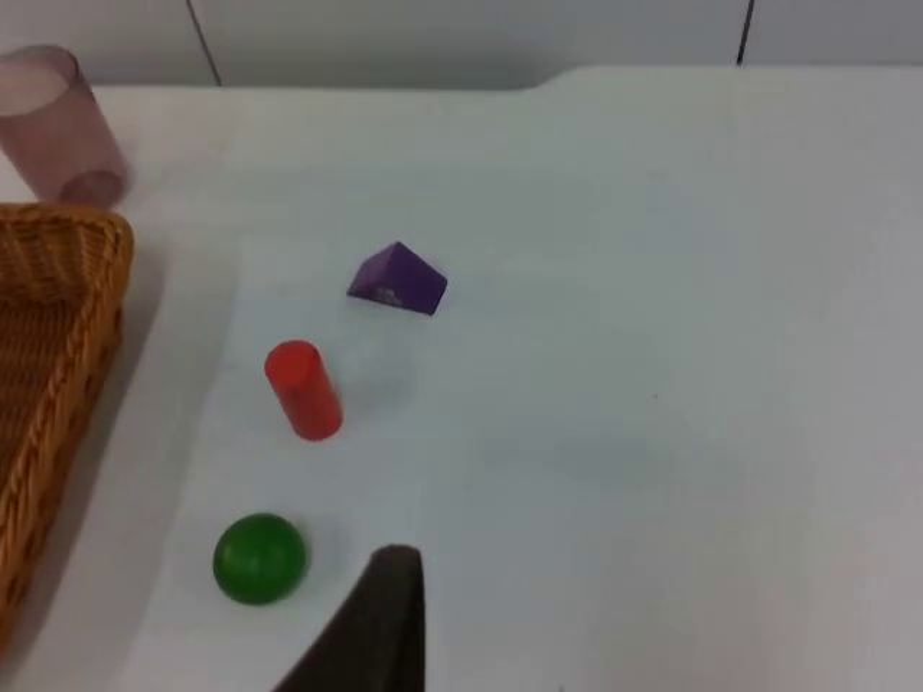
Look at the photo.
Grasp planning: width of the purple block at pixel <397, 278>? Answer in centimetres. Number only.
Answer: 3.7
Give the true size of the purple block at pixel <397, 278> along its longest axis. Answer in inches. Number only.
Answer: 2.2
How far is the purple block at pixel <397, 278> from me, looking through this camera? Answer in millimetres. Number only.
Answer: 524
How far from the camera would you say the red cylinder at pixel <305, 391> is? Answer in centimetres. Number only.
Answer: 45.2
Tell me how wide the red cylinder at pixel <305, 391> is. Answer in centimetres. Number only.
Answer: 2.7
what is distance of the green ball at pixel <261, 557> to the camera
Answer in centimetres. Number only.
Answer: 42.2
